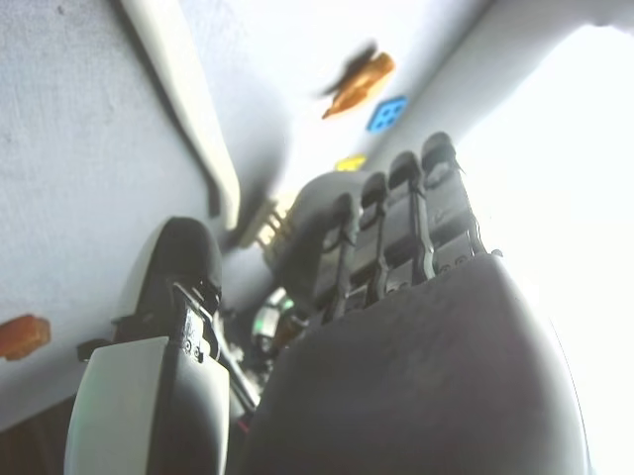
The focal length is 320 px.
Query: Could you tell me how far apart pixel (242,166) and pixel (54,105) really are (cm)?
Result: 15.9
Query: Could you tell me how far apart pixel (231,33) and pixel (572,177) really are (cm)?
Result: 41.6
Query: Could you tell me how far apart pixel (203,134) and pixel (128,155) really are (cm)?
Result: 5.4
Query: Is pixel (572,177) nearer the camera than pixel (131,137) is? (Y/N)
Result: N
